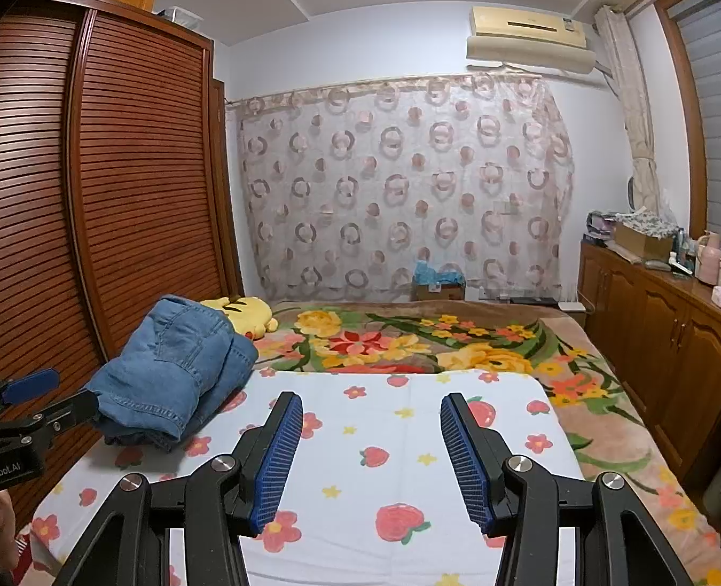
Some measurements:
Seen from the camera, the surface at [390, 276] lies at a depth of 7.1 feet.
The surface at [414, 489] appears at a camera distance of 1.0 feet.
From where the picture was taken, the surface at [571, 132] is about 5.5 feet away.
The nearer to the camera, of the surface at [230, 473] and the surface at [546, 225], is the surface at [230, 473].
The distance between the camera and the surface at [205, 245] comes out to 3.9 feet.
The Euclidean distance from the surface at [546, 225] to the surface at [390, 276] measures 3.6 feet.
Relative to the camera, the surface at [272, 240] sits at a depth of 7.4 feet.
